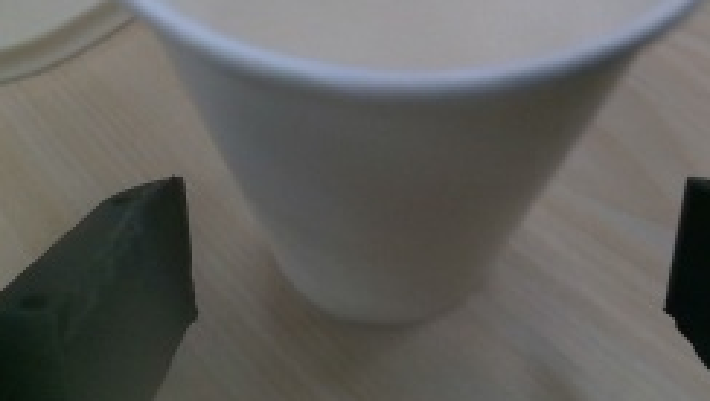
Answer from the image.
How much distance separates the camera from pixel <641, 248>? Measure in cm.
14.9 centimeters
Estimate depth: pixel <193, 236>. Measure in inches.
6.0 inches
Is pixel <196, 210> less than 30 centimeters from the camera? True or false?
True
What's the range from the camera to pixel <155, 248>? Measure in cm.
8.5 centimeters
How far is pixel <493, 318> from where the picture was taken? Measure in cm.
14.1 centimeters
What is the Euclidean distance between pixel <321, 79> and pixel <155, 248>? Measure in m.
0.038 meters
